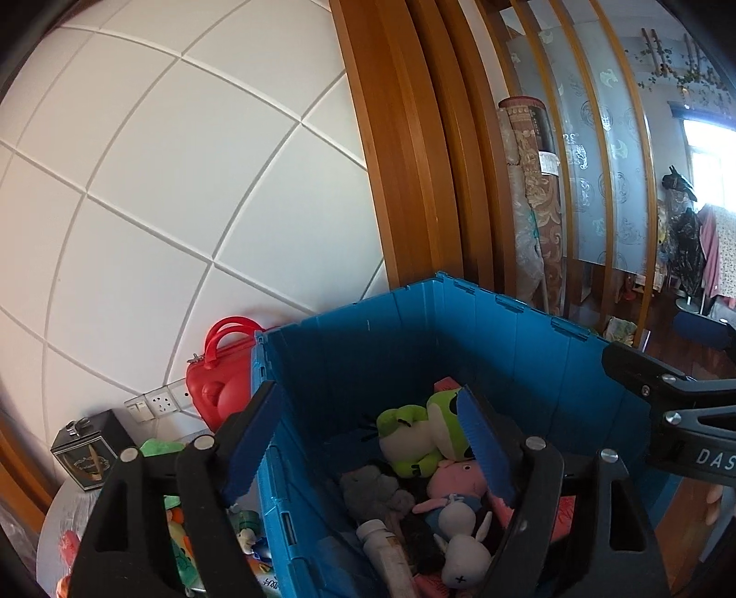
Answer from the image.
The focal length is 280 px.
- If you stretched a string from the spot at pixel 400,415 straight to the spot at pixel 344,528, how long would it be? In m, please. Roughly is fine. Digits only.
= 0.22
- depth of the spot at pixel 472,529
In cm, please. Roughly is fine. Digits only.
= 26
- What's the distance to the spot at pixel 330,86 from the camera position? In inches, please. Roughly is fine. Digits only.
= 23
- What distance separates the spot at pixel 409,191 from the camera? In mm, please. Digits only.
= 677
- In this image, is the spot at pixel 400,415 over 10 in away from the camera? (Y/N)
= Y
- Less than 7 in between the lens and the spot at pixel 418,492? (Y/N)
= N
